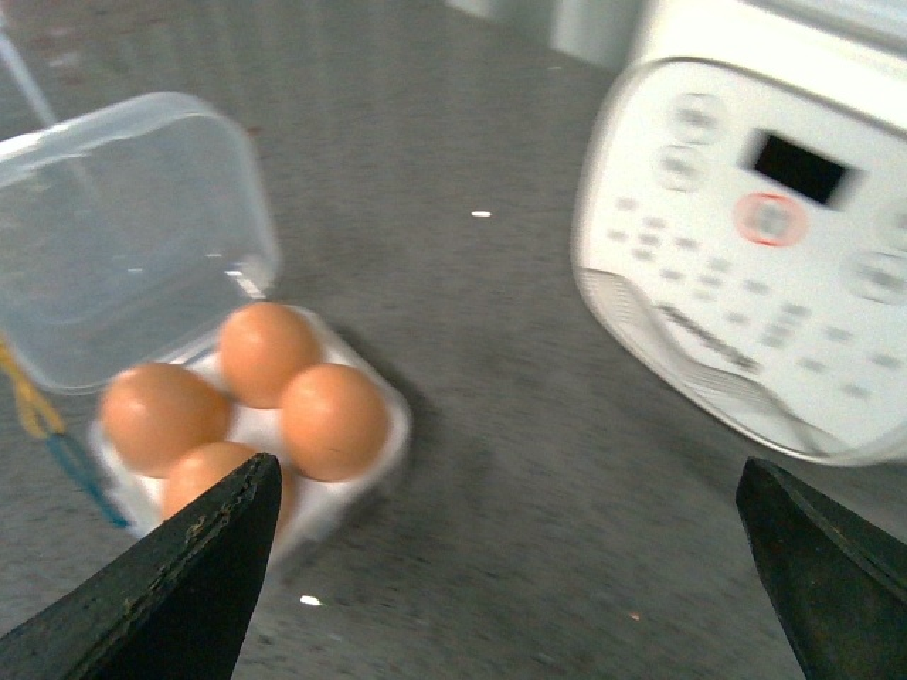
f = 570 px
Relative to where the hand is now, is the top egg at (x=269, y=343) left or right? left
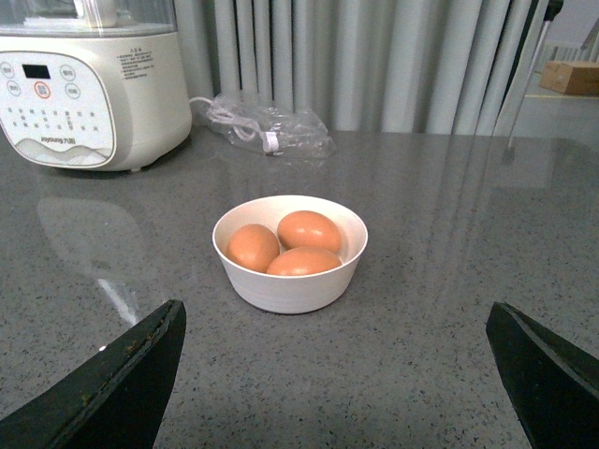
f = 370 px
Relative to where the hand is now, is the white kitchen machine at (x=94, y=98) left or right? left
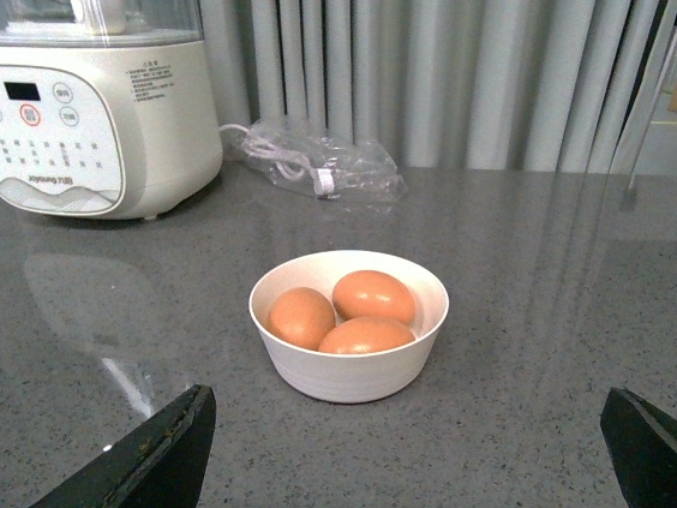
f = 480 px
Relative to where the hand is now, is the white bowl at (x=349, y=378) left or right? left
